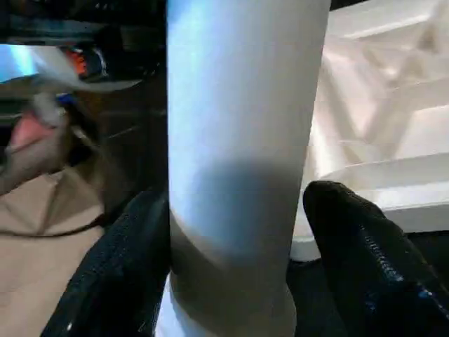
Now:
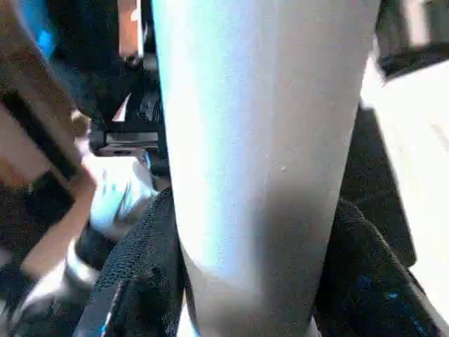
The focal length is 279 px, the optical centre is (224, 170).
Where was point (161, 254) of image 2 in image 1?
on the gripper
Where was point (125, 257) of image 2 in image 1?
on the gripper
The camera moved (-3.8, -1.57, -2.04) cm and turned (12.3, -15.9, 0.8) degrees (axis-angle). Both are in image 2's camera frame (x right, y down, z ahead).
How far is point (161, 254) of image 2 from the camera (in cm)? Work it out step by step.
Same point in image 1: it moves with the camera, so can't triangulate
Estimated depth ≈ 6.6 cm
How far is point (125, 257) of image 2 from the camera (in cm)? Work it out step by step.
Same point in image 1: it moves with the camera, so can't triangulate
Estimated depth ≈ 6.4 cm
